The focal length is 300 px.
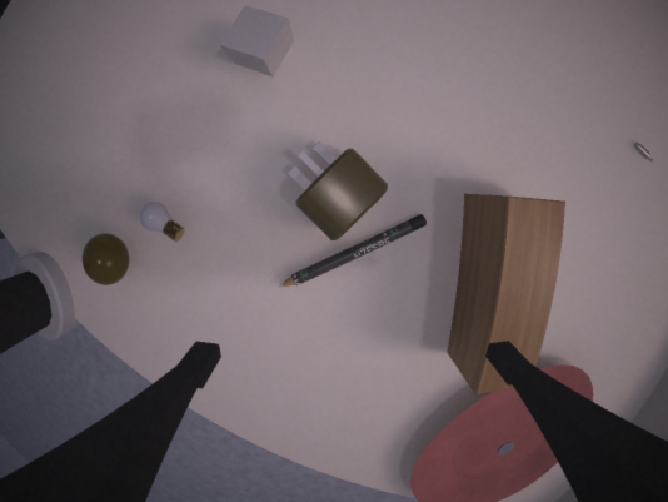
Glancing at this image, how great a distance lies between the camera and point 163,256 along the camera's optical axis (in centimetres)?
20.7

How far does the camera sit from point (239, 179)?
197mm

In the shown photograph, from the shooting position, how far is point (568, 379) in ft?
0.721

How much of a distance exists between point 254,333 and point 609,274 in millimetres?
336

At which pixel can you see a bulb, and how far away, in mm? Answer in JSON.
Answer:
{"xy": [160, 220], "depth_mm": 184}

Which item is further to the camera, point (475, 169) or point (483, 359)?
point (475, 169)

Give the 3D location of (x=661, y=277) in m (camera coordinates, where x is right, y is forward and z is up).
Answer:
(0.405, 0.218, -0.041)

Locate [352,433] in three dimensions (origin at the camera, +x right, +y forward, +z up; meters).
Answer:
(0.016, 0.240, -0.165)

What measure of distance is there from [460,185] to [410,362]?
5.49 inches

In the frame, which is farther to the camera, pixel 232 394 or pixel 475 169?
pixel 232 394

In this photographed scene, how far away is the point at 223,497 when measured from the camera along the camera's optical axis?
1495 millimetres

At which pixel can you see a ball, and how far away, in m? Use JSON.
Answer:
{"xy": [105, 259], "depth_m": 0.172}

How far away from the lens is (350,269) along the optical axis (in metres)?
0.210

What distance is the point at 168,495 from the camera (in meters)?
1.525

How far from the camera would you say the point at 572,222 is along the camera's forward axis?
0.670 ft

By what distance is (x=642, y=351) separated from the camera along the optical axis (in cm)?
23.9

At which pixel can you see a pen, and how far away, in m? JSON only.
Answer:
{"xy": [355, 251], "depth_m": 0.198}

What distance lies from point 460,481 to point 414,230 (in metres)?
0.296

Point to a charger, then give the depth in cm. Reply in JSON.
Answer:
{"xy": [338, 190], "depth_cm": 15.9}

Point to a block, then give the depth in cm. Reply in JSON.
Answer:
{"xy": [504, 282], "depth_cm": 15.1}

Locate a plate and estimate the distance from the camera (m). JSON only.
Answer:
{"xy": [475, 445], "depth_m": 0.244}

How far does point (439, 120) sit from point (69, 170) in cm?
31.1
